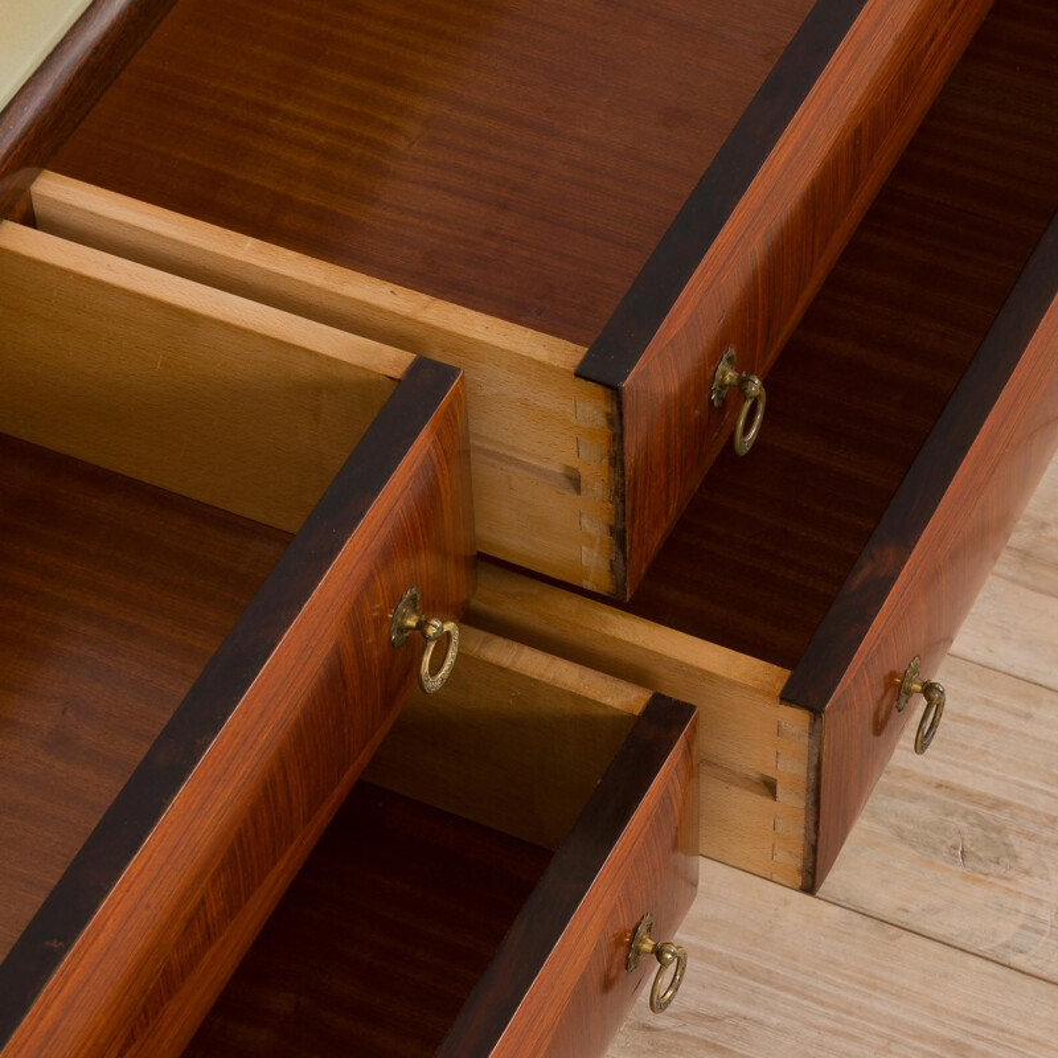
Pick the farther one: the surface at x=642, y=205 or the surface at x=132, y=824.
surface at x=642, y=205
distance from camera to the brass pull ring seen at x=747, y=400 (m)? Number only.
1.29
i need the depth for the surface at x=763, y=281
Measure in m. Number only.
1.27
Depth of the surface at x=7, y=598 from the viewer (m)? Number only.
1.28
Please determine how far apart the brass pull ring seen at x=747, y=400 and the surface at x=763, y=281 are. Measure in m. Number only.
0.06
